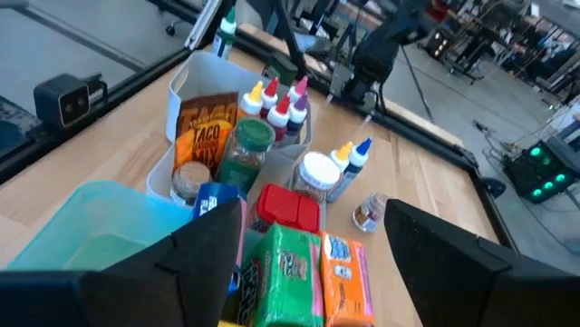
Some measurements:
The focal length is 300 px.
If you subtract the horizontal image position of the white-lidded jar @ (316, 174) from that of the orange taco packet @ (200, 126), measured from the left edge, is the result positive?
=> No.
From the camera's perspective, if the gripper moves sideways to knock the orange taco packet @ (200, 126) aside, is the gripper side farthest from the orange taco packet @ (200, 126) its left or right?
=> Right.
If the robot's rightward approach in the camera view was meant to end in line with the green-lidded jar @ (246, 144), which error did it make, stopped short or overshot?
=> Overshot.
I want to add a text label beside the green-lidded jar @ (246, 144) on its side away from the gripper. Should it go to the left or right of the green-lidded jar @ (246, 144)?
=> Left.
